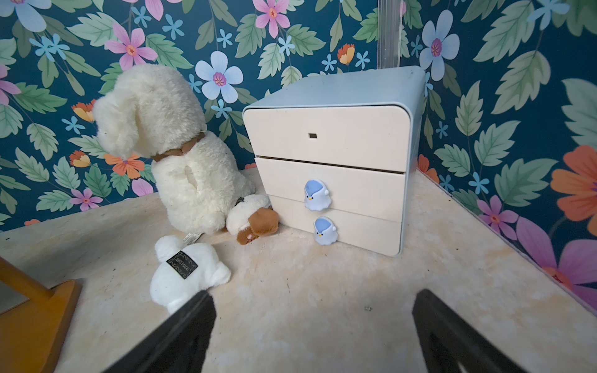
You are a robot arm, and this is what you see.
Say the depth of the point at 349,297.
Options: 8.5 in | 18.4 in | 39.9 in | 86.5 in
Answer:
8.5 in
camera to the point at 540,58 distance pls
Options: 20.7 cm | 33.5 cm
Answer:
20.7 cm
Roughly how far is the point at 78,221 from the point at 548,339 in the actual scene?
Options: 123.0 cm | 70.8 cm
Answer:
70.8 cm
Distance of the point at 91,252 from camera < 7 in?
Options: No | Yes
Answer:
No
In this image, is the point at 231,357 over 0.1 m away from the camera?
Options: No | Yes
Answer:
Yes
